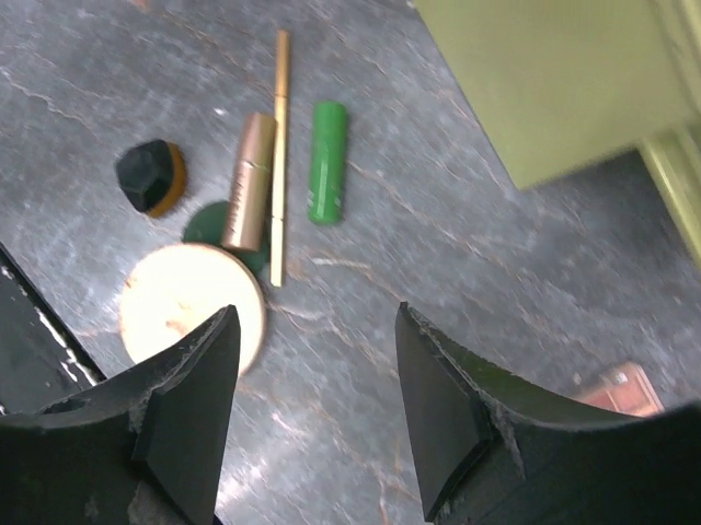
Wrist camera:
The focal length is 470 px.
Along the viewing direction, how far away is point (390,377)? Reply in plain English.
The depth of point (390,377) is 0.287 metres.
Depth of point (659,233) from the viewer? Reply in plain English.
From where the picture was taken, point (659,233) is about 0.288 metres away.
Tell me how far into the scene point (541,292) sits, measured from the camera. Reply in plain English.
In camera coordinates, point (541,292) has a depth of 0.288 metres.
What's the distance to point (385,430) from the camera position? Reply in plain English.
The distance from the camera to point (385,430) is 0.287 metres.
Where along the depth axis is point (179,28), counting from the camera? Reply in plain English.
Looking through the camera, point (179,28) is about 0.286 metres away.
